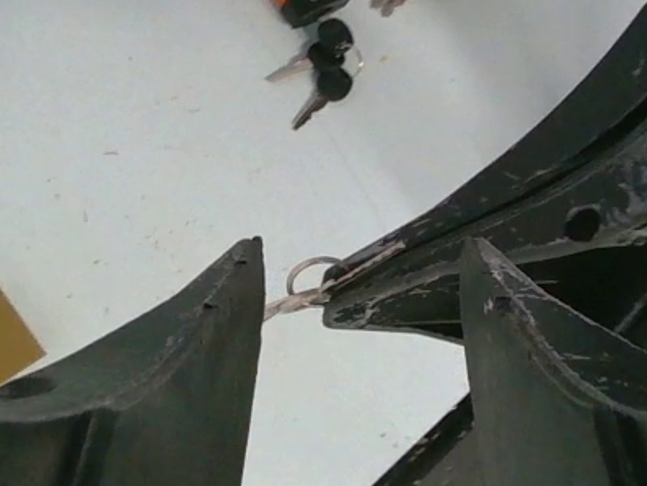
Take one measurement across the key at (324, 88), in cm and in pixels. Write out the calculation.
True size: about 4.9 cm
Endpoints: (291, 122), (343, 70)
Size in the image = sqrt((343 - 291)^2 + (122 - 70)^2) = 74 px
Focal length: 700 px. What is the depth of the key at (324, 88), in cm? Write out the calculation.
Depth = focal length * true size / size in the image = 700 * 4.9 / 74 = 46.4 cm
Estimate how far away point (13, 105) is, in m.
0.367
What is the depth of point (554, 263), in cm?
18.0
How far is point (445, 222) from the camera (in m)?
0.188
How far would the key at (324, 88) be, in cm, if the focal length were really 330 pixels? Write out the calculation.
Depth = focal length * true size / size in the image = 330 * 4.9 / 74 = 21.9 cm
